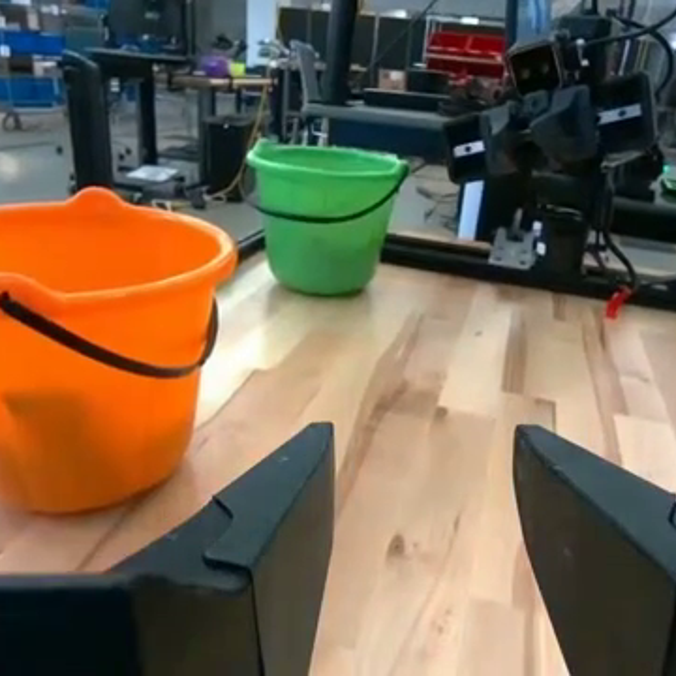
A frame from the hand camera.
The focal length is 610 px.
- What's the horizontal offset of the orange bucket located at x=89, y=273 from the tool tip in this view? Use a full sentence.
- The lateral move that lines the hand up with the orange bucket located at x=89, y=273 is 18.7 cm to the left.
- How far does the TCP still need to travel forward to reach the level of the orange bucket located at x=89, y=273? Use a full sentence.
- Along the tool axis, the orange bucket located at x=89, y=273 sits beyond the tool tip by 27.3 cm.
